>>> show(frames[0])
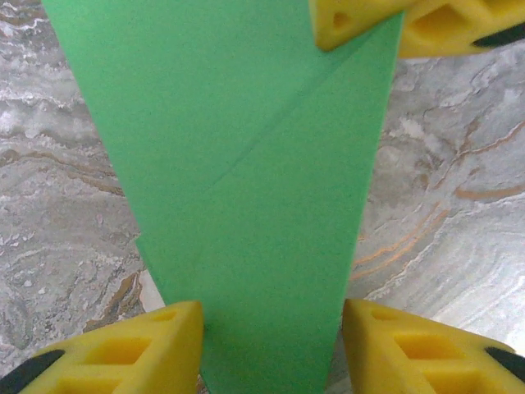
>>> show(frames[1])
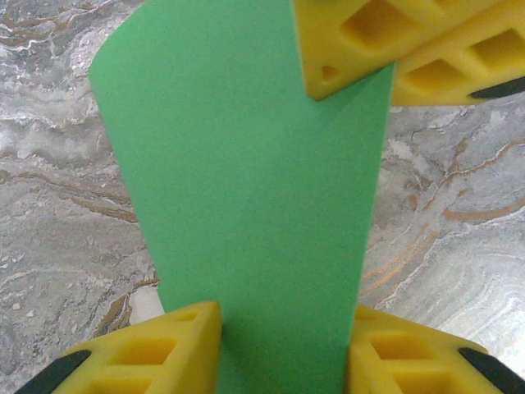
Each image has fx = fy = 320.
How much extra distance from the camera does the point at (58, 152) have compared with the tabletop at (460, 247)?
3.0 cm
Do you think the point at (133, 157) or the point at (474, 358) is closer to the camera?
the point at (474, 358)
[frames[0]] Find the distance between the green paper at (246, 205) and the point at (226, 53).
5.0 cm
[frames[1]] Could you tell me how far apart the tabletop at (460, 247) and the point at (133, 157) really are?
12.2 cm
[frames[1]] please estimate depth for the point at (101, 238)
12.2 cm
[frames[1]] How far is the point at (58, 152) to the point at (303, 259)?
11.6 cm
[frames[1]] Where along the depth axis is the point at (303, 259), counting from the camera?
8.2 cm
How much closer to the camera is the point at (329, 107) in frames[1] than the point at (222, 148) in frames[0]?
2.5 cm
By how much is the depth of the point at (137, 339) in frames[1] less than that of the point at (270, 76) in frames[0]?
2.7 cm
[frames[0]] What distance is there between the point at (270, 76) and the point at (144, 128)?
5.1 cm
